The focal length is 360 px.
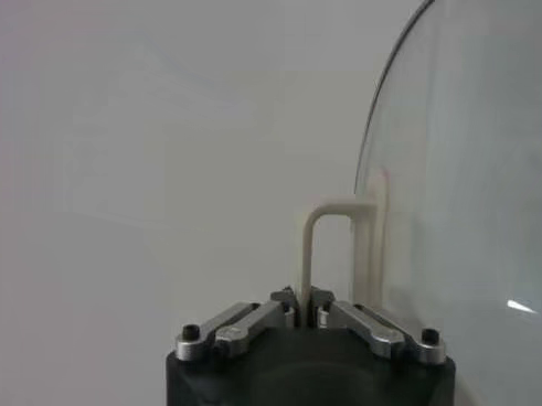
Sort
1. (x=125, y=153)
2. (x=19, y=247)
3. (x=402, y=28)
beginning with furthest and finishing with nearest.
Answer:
(x=19, y=247)
(x=125, y=153)
(x=402, y=28)

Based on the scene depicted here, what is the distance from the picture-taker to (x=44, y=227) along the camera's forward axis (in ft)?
2.137

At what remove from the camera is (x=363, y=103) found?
56.0 cm

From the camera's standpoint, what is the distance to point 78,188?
2.070 ft

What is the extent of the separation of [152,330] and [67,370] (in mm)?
197

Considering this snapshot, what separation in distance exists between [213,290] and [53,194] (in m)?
0.321

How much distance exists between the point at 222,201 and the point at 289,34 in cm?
28.2

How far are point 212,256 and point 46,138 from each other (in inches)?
13.35

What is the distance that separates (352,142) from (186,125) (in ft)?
0.883

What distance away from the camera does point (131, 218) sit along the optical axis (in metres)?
0.633

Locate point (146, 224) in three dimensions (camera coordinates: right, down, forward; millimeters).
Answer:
(-213, 37, 632)

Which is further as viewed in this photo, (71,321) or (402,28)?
(71,321)

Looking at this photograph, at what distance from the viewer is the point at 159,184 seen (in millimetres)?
616

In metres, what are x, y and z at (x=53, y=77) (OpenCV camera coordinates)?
(-0.352, -0.202, 0.599)

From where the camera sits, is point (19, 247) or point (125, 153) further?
point (19, 247)

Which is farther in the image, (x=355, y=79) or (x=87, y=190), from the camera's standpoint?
(x=87, y=190)

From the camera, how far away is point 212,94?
0.579 m

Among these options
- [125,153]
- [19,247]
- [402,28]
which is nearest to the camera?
[402,28]

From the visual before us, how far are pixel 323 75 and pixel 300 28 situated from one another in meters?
0.078

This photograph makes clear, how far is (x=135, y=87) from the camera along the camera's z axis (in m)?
0.589

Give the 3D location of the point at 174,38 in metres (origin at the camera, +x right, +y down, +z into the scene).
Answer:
(-0.149, -0.255, 0.568)

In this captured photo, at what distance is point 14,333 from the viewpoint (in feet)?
2.295

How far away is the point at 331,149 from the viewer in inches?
22.77
